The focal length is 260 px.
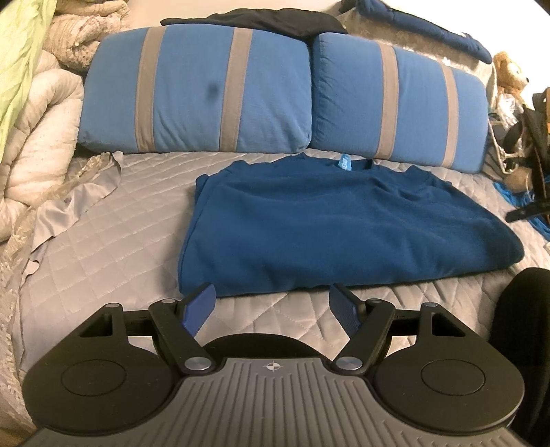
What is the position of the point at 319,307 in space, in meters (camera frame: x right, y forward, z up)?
(0.044, 0.234, -0.074)

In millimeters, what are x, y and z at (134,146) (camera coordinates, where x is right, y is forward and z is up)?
(-323, 502, 193)

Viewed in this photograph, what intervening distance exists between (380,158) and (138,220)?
1.831ft

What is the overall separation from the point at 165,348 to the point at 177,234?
0.270 m

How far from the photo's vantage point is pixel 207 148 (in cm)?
55.1

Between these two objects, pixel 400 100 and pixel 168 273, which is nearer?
pixel 168 273

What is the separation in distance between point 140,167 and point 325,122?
1.412 ft

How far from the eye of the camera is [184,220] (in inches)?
13.61

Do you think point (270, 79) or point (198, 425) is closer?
point (198, 425)

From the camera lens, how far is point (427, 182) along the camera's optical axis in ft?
1.559

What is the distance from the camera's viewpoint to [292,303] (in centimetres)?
23.8

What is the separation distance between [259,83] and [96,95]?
14.96 inches

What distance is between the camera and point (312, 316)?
0.740ft

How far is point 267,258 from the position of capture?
0.798 ft

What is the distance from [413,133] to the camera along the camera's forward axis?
0.546m

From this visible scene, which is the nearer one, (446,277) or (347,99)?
(446,277)

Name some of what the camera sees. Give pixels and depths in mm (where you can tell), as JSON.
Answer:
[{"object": "grey quilted bed", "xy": [113, 240], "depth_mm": 299}, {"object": "rolled beige duvet", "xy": [37, 137]}, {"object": "dark blue shirt", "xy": [295, 224], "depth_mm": 300}, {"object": "black garment", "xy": [261, 19], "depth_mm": 464}, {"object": "teddy bear", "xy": [512, 72]}]

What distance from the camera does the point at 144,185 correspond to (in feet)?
1.400
